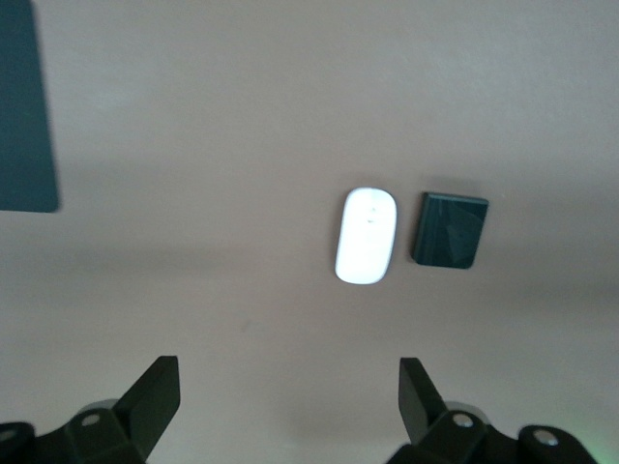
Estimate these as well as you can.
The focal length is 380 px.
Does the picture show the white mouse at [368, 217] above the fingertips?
Yes.
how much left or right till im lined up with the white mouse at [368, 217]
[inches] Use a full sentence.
To line the gripper up with the white mouse at [368, 217], it needs to move 2.8 inches to the right.
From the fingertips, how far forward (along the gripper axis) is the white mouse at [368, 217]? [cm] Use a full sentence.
The along-axis distance from the fingertips to the white mouse at [368, 217] works out to 24.7 centimeters.
